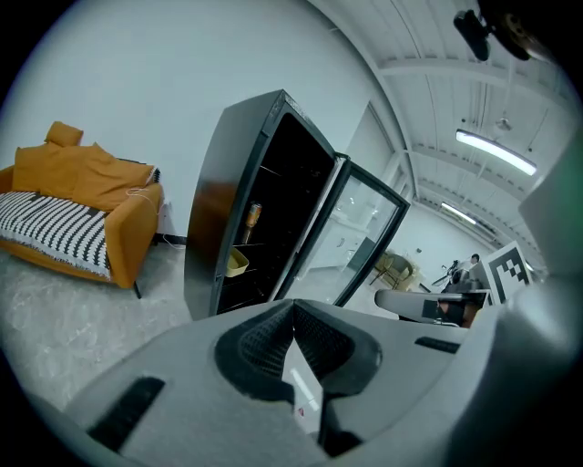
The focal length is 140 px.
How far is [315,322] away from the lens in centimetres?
7.5

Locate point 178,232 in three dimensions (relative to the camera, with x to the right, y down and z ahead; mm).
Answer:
(-969, 1, 998)

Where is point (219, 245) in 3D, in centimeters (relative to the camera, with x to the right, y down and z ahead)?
(-18.8, 3.6, 33.5)

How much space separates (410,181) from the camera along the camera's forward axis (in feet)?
10.893

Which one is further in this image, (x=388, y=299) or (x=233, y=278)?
(x=233, y=278)

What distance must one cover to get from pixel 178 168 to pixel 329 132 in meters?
1.468

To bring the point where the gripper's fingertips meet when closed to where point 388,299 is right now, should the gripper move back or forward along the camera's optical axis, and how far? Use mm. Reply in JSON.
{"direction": "forward", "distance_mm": 21}

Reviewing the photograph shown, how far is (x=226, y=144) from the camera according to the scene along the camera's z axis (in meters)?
0.335

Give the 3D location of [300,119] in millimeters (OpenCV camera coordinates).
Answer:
(22, -276, 283)

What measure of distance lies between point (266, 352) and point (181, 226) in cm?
130.9

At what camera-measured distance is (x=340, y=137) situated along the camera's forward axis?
1.394 m

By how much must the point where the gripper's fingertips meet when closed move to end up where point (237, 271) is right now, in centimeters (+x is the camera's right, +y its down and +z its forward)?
(-21.4, 9.7, 38.6)

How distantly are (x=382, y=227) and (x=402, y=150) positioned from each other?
3323 millimetres

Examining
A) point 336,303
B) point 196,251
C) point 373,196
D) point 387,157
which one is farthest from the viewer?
point 387,157

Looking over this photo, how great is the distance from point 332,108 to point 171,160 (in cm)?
157.4

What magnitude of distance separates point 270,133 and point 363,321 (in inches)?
13.12

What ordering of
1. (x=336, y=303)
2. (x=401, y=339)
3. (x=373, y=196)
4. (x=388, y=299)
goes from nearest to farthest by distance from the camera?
(x=401, y=339) < (x=388, y=299) < (x=373, y=196) < (x=336, y=303)

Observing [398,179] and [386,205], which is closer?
[386,205]

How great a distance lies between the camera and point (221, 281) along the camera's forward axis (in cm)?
38.3

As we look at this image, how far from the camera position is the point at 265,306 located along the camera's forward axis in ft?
0.287

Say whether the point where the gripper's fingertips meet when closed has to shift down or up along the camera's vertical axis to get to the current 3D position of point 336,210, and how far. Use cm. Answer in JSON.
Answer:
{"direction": "up", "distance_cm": 14.6}

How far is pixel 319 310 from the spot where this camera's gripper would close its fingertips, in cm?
2.9

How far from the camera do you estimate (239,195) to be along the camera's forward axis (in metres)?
0.292

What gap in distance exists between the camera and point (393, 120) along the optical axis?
1746 millimetres

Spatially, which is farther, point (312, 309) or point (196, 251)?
point (196, 251)

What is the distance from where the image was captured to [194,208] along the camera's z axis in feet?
1.586

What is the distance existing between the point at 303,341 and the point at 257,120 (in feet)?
1.235
